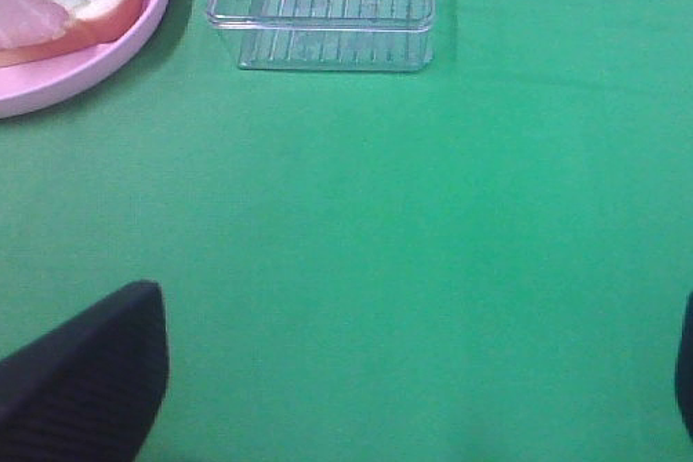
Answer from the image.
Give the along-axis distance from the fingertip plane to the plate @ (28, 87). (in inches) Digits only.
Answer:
10.8
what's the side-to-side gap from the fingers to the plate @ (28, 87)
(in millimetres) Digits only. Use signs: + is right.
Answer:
-214
